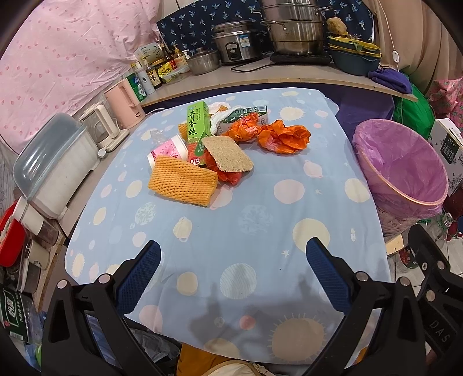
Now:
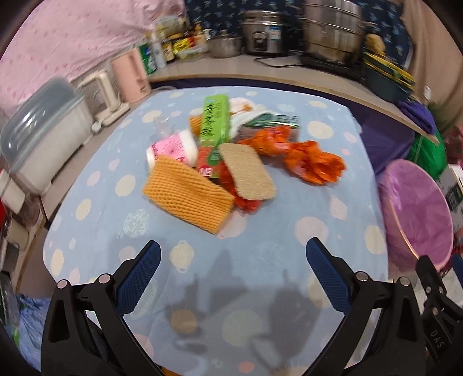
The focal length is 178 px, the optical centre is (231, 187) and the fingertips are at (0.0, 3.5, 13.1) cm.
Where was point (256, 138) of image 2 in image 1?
[232, 129]
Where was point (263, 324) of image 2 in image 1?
[257, 274]
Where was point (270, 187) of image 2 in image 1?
[247, 162]
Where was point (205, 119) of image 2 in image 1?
[189, 122]
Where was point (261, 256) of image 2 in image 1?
[247, 217]
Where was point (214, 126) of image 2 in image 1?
[197, 126]
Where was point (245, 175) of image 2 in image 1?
[224, 155]
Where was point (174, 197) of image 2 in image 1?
[172, 185]
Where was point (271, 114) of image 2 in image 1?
[243, 109]
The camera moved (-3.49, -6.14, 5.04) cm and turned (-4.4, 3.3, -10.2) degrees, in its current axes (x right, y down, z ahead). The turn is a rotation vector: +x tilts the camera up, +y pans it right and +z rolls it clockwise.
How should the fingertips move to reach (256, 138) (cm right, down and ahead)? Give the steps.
Match in image 1: (232, 129)
Lens distortion: too large to triangulate
Depth by eye ≈ 27.5 cm
Right of the camera ≈ 3.9 cm
Down from the camera ≈ -7.8 cm
From the fingertips = (right, down, depth) - fingertips = (3.9, -7.8, 27.5) - (0.0, 3.5, 13.1) = (3.9, -11.3, 14.4) cm
Between the fingers? no
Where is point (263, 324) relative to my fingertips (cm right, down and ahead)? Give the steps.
Match in image 1: (257, 274)
Lens distortion: too large to triangulate
Depth by eye ≈ 15.7 cm
Right of the camera ≈ 3.6 cm
Down from the camera ≈ 15.7 cm
From the fingertips = (right, down, depth) - fingertips = (3.6, 15.7, 15.7) - (0.0, 3.5, 13.1) = (3.6, 12.2, 2.6) cm
Between the fingers? no
